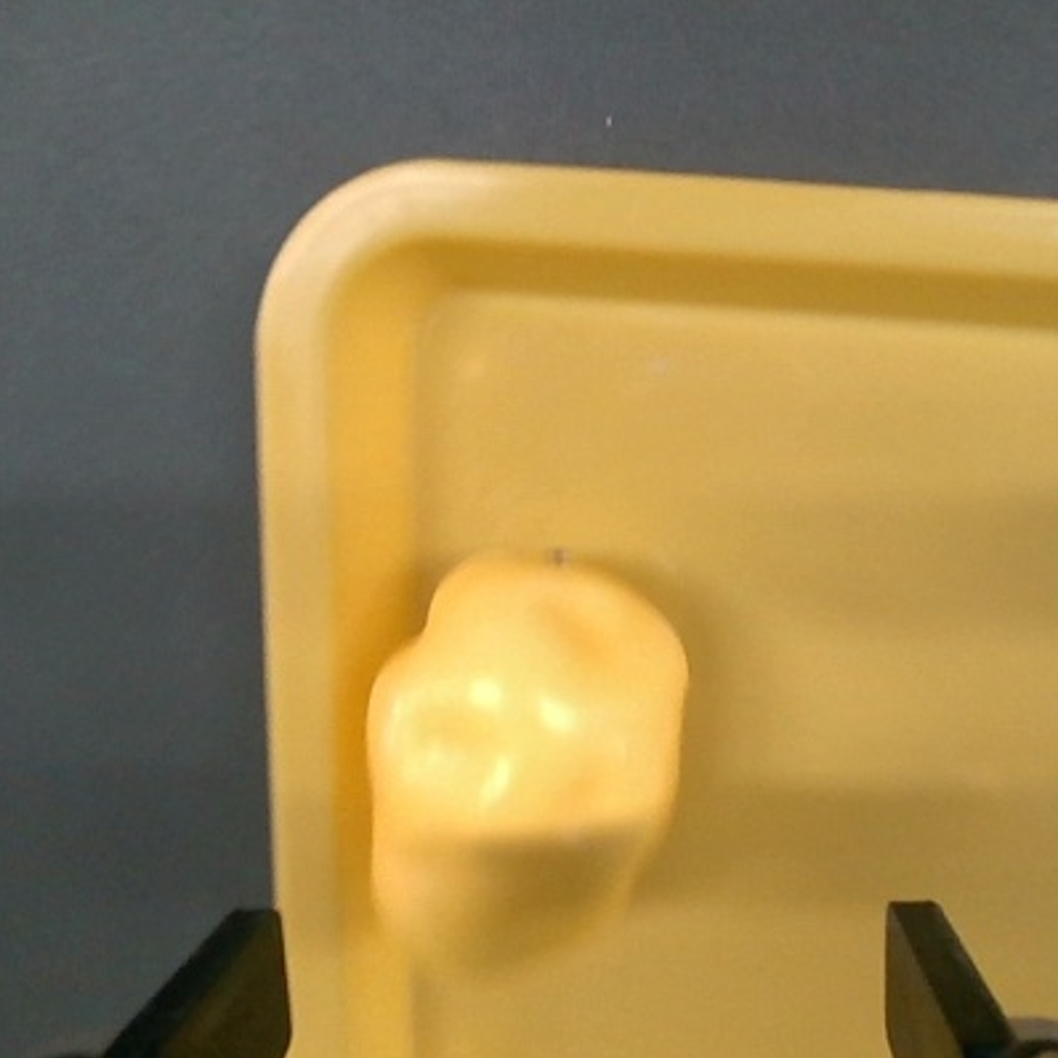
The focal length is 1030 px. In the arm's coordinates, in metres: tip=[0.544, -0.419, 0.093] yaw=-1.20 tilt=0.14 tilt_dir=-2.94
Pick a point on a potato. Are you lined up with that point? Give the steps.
Potato: at (527, 748)
Spot straight below the gripper: (609, 830)
Error right in the picture ≈ -0.015 m
Error up in the picture ≈ 0.021 m
Picture right, in the arm's axes = (cos(yaw), sin(yaw)) = (cos(-1.20), sin(-1.20)) = (0.362, -0.932)
Picture up, in the arm's axes = (-sin(yaw), cos(yaw)) = (0.932, 0.362)
Move = error right × picture right + error up × picture up = -0.015 × (0.362, -0.932) + 0.021 × (0.932, 0.362) = (0.014, 0.022) m
Goal = tip + move = (0.544, -0.419) + (0.014, 0.022) = (0.558, -0.397) m
Distance to move = √(0.014² + 0.022²) = 0.026 m
Lined up (within 0.02 m)? 0.026 ≥ 0.02, so no
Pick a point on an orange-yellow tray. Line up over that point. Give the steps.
Orange-yellow tray: at (992, 463)
Spot straight below the gripper: (609, 830)
Error right in the picture ≈ 0.085 m
Error up in the picture ≈ 0.070 m
Picture right, in the arm's axes = (cos(yaw), sin(yaw)) = (cos(-1.20), sin(-1.20)) = (0.362, -0.932)
Picture up, in the arm's axes = (-sin(yaw), cos(yaw)) = (0.932, 0.362)
Move = error right × picture right + error up × picture up = 0.085 × (0.362, -0.932) + 0.070 × (0.932, 0.362) = (0.096, -0.054) m
Goal = tip + move = (0.544, -0.419) + (0.096, -0.054) = (0.640, -0.473) m
Distance to move = √(0.096² + (-0.054)²) = 0.110 m
Lined up already (within 0.02 m)? 0.110 ≥ 0.02, so no
